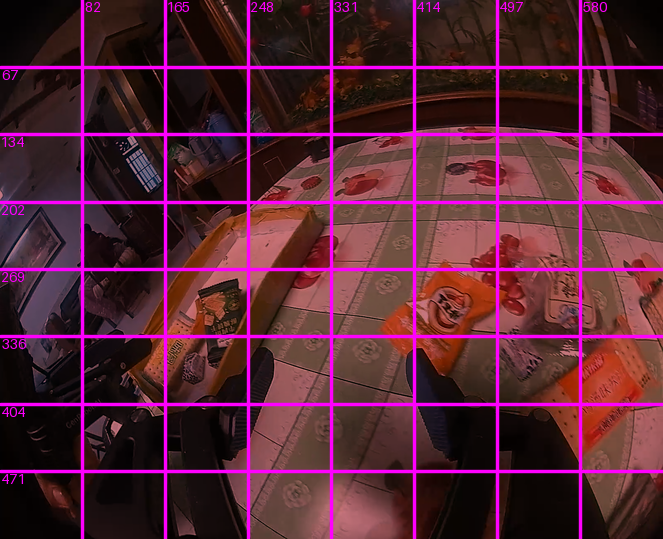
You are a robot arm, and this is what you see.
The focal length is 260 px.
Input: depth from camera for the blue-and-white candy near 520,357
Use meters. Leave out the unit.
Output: 0.129
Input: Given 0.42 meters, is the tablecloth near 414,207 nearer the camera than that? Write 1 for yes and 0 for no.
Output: 1
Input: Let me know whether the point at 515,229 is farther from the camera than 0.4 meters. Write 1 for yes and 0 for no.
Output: 0
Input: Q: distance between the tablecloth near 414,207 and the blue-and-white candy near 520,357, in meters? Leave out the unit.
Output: 0.222
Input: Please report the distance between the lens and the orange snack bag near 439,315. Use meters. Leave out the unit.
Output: 0.175
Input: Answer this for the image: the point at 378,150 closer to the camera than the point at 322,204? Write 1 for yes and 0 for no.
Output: 0
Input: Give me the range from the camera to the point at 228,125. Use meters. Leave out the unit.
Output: 1.288
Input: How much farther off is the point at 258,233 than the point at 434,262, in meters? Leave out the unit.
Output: 0.162
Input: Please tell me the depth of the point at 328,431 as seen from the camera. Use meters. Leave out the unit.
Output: 0.161
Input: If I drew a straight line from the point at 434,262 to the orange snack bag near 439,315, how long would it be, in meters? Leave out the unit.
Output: 0.071
